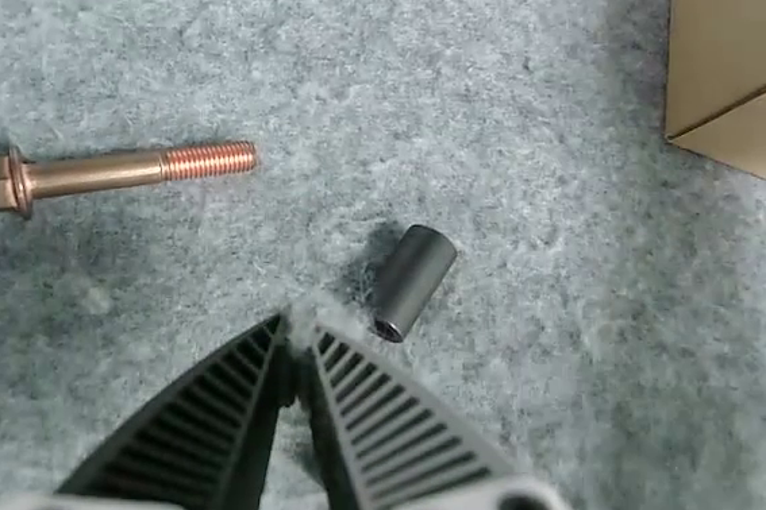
camera depth of the loose copper bolt at (119,172)	17.4 cm.
the black sleeve at (414,282) width	1.8 cm.
true length of the black sleeve at (414,282)	3.7 cm.
depth of the black sleeve at (414,282)	18.2 cm.
